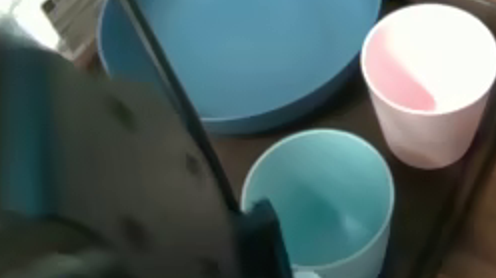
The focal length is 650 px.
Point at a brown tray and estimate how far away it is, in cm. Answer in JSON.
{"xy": [433, 193], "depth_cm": 40.4}
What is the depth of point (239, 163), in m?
0.44
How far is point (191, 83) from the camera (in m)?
0.48
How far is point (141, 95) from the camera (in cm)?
14.4
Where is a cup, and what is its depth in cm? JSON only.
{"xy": [429, 61], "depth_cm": 39.3}
